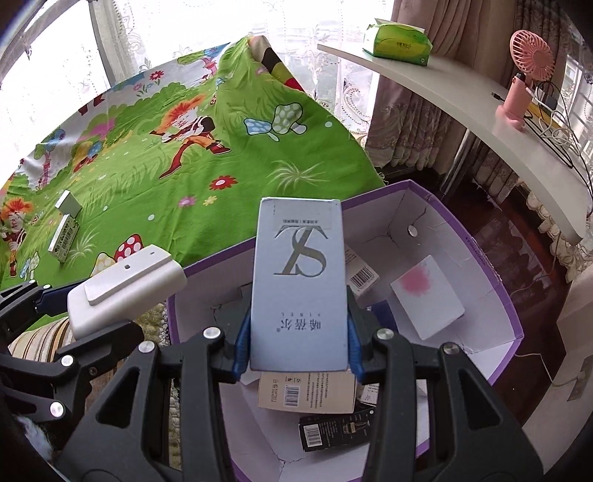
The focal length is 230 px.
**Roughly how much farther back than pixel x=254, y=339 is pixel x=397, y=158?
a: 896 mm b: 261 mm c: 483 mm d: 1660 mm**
a

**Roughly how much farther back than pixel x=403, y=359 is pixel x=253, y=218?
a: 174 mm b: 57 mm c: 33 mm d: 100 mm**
a

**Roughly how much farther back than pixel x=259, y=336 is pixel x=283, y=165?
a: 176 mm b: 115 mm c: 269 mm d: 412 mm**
a

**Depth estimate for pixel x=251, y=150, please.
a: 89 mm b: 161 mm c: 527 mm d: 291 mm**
d

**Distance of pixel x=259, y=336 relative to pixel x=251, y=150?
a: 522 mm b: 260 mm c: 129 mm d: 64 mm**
b

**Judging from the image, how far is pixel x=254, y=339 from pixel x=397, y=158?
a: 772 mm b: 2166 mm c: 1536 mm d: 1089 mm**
d

